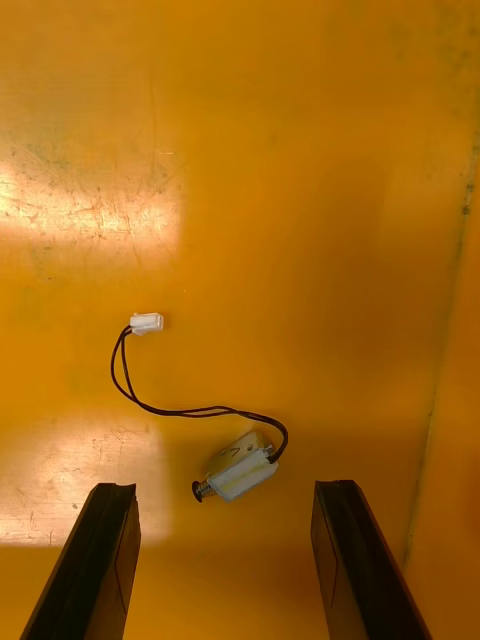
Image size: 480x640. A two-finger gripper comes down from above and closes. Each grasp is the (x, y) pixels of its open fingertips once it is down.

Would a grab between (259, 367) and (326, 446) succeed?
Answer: No

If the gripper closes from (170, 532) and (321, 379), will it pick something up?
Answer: Yes

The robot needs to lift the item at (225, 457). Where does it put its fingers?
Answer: [[199, 425], [279, 490]]

